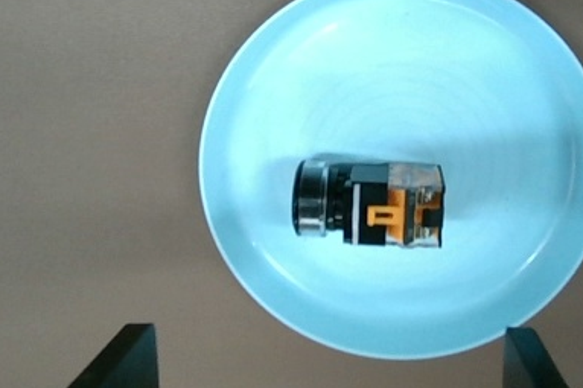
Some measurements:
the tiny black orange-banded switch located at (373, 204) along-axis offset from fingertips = 3.6 in
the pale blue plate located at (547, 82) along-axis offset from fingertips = 4.2 in
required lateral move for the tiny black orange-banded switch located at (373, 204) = Right
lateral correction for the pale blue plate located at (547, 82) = Right
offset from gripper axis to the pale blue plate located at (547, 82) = 3.6 in right, then 3.0 in up
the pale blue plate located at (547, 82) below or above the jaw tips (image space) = Above
